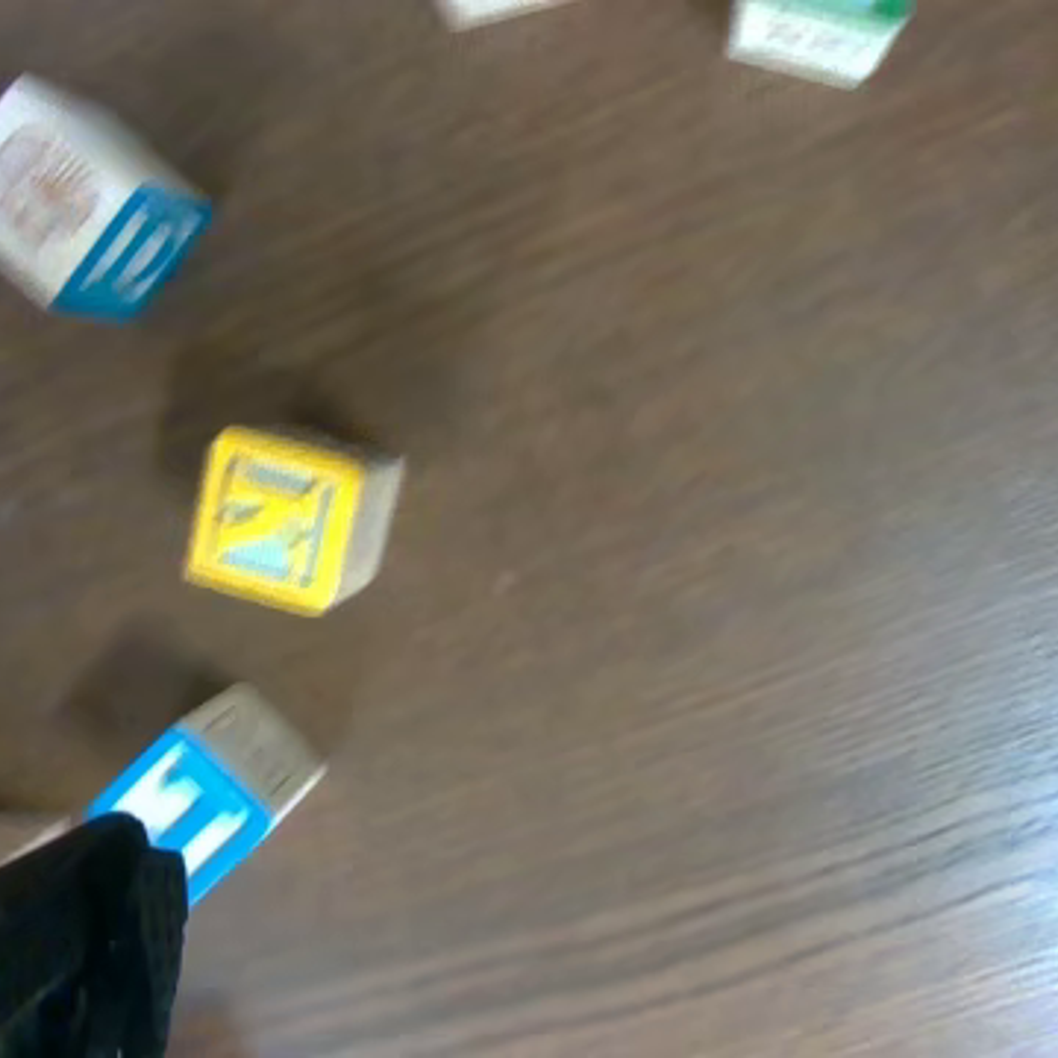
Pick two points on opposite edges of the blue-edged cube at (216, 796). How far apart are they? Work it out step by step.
Real size ≈ 3.0 cm
Edge pixels: (160, 740), (259, 840)
Apparent size = √((259 - 160)² + (840 - 740)²) = 141 px
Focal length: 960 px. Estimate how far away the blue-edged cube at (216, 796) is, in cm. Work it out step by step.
Distance = focal length · real size / apparent size = 960 · 3.0 / 141 = 20.4 cm
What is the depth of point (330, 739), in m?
0.228
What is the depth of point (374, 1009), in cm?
23.8
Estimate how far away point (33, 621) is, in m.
0.227
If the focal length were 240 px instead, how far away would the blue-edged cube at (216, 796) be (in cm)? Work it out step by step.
Distance = focal length · real size / apparent size = 240 · 3.0 / 141 = 5.1 cm
